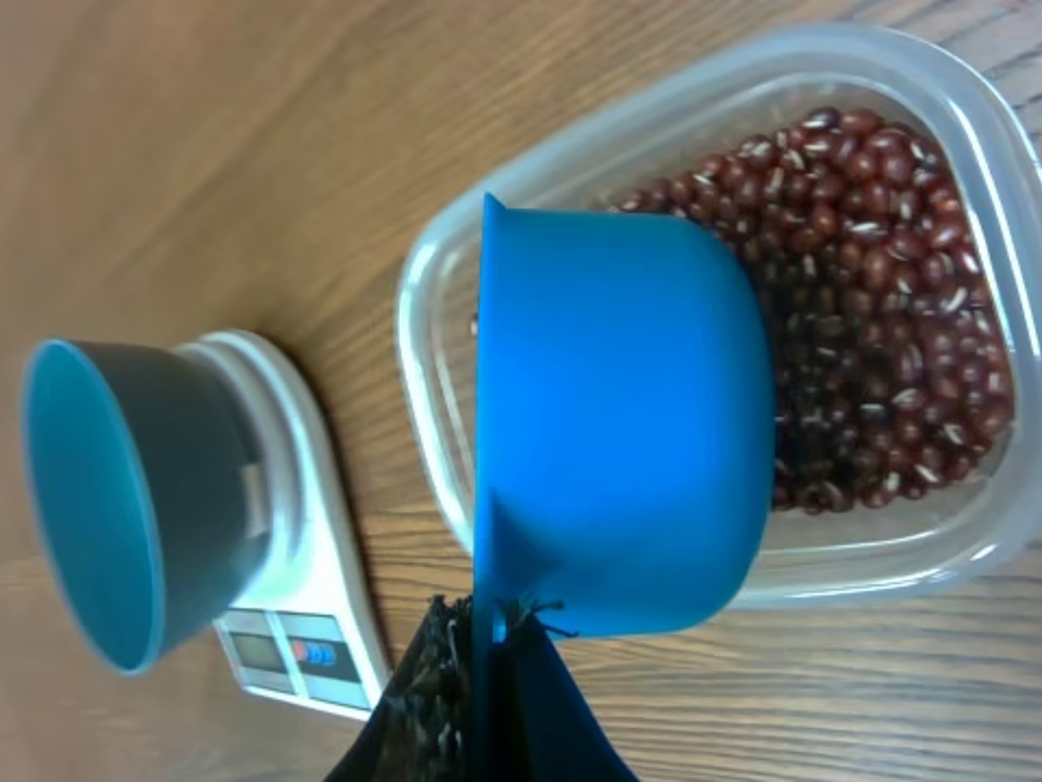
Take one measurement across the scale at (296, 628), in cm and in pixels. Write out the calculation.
True span: about 21.8 cm
Edges: (222, 331), (318, 710)
Span in pixels = sqrt((318 - 222)^2 + (710 - 331)^2) = 391 px
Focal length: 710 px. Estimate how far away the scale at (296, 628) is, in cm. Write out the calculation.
Depth = focal length * true span / span in pixels = 710 * 21.8 / 391 = 39.6 cm
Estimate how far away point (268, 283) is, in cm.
39.2
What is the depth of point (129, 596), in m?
0.39
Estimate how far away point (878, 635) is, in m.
0.21
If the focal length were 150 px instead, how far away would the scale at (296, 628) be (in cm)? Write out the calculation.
Depth = focal length * true span / span in pixels = 150 * 21.8 / 391 = 8.4 cm
